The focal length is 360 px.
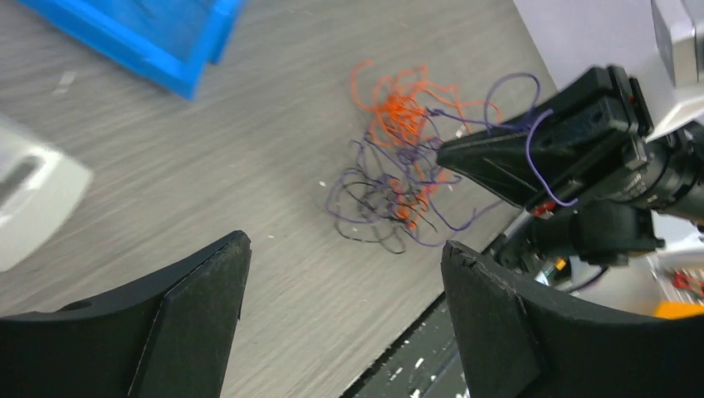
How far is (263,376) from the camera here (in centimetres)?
32.8

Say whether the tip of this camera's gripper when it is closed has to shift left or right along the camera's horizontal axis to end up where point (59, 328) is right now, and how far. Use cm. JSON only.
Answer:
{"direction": "left", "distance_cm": 3.9}

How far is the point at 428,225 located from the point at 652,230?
0.25m

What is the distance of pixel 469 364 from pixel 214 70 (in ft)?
1.14

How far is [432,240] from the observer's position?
1.479 feet

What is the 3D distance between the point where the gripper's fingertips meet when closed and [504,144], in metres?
0.17

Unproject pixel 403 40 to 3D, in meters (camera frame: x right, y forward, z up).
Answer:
(0.071, 0.487, 0.218)

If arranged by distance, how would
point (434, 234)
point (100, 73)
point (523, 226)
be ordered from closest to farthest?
point (100, 73), point (434, 234), point (523, 226)

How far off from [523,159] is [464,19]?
0.40 meters

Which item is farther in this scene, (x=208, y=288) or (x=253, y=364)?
(x=253, y=364)

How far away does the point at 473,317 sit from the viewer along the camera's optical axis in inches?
4.23

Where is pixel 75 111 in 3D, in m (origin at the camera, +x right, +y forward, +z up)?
(-0.228, 0.293, 0.073)

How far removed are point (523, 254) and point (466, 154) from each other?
12.21 inches

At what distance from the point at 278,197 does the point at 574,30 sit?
2.022 ft

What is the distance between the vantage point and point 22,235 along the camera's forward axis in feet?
0.78

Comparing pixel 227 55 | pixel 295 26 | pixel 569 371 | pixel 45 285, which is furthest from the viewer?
pixel 295 26

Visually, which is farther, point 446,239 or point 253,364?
point 446,239

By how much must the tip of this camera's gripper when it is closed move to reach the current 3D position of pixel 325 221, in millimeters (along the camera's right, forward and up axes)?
(-26, 235, -5)

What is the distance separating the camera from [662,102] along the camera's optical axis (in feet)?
0.68

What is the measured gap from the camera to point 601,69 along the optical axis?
0.23 meters

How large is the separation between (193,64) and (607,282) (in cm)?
70.6

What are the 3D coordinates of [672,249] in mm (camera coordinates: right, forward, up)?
(366, 405, -57)

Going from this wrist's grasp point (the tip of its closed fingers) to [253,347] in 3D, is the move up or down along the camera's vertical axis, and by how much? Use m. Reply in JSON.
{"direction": "down", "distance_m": 0.117}

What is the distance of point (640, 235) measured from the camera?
1.340 ft

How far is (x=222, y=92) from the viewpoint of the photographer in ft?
1.16

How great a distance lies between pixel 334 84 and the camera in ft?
1.38

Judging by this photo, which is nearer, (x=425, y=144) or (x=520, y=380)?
(x=520, y=380)
